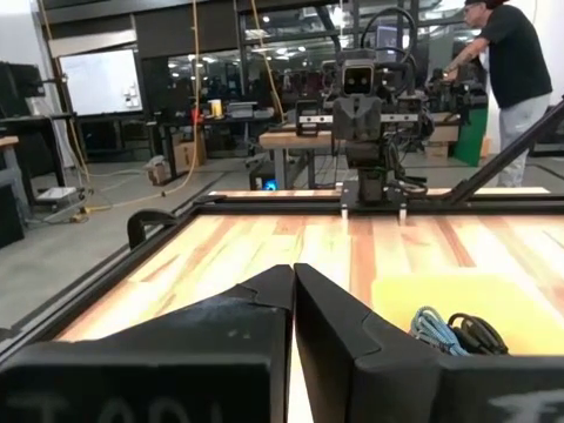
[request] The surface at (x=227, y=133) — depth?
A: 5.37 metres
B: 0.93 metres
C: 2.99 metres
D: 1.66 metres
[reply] A
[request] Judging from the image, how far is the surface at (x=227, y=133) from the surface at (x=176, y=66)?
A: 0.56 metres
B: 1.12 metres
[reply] B
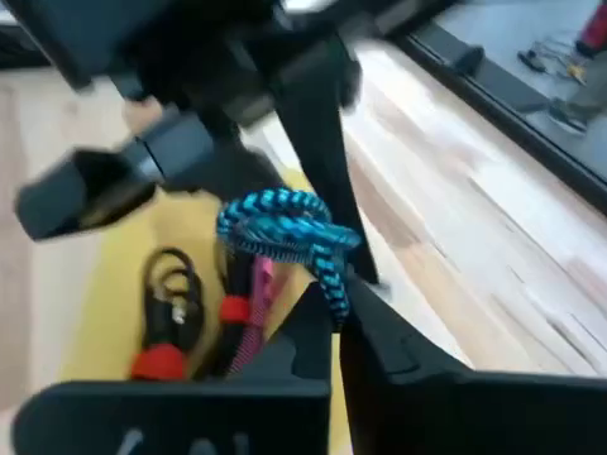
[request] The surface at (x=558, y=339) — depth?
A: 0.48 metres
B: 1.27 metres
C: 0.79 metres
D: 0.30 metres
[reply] D
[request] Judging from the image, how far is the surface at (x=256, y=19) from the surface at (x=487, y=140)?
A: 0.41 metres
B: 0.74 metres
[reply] A
